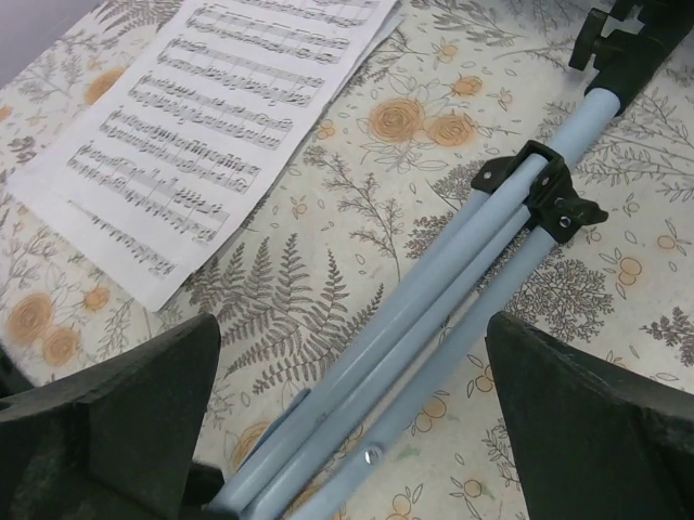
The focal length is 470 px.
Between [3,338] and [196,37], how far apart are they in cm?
29.7

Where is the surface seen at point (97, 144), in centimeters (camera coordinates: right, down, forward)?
(-21.2, -9.8, 40.0)

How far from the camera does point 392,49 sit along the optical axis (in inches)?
14.29

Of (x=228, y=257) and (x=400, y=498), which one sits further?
(x=228, y=257)

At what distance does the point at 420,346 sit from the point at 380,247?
0.09 metres

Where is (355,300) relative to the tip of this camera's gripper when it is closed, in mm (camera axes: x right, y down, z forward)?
(3, 5, 136)

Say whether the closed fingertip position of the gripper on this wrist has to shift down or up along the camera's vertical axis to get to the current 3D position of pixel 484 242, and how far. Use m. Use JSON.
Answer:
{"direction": "up", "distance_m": 0.028}

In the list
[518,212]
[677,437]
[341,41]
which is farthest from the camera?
[341,41]

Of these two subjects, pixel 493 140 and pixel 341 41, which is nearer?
pixel 493 140

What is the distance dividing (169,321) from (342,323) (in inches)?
4.68

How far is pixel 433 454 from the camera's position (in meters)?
0.24

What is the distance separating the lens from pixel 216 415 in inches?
10.89

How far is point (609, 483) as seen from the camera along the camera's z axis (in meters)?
0.08

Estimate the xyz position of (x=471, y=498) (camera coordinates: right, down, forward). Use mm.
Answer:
(61, 117, 227)

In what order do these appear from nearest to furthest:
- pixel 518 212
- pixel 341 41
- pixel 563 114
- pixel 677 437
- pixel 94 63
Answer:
pixel 677 437
pixel 518 212
pixel 563 114
pixel 341 41
pixel 94 63

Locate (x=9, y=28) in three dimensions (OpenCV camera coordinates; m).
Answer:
(-0.354, -0.242, 0.495)

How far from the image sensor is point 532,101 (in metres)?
0.31

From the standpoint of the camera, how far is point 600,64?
0.27 metres

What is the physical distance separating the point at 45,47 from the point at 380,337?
53.6 centimetres

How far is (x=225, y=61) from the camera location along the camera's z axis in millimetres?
404

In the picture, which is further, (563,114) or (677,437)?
(563,114)

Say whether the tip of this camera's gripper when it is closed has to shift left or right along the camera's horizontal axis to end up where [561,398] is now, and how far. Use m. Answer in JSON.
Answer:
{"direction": "right", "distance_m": 0.043}

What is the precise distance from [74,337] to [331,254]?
190mm

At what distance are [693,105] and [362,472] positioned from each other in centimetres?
29.1

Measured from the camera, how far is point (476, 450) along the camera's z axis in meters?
0.23

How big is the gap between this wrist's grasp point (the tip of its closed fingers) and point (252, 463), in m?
0.11

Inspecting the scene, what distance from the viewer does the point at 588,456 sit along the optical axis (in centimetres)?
8.4
